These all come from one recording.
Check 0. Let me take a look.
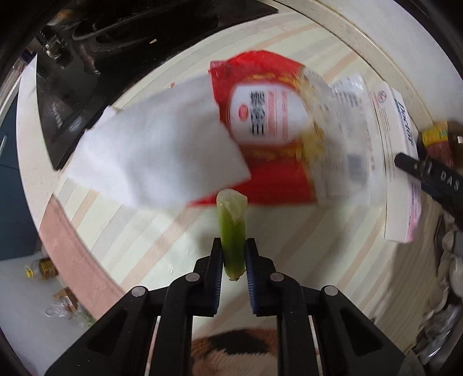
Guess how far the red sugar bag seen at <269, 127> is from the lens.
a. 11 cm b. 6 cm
a

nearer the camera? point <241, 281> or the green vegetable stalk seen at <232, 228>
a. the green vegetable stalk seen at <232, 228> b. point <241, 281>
a

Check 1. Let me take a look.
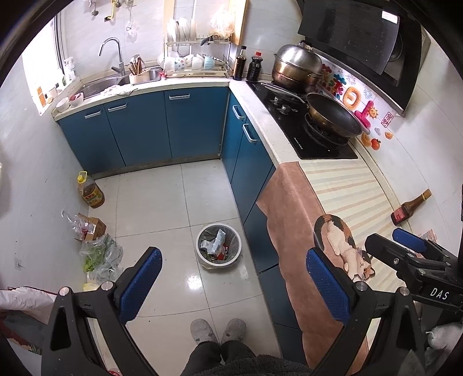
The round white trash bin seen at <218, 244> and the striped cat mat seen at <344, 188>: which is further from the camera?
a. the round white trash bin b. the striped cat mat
a

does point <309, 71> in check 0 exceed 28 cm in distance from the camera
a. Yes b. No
b

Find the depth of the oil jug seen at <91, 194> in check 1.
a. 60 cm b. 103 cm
b

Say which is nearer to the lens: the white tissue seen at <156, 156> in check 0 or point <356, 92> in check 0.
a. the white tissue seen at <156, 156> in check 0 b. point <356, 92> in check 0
a

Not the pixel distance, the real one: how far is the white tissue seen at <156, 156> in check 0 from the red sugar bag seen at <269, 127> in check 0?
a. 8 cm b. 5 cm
a

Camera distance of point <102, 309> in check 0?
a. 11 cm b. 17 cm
a

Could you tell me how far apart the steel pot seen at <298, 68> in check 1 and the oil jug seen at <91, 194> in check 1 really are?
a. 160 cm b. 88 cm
a

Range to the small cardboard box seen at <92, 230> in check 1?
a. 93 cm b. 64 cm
a

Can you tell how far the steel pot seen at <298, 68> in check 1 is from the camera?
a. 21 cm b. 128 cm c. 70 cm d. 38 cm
c

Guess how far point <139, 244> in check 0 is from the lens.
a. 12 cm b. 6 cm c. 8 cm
a

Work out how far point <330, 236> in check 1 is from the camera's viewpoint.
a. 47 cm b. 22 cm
a

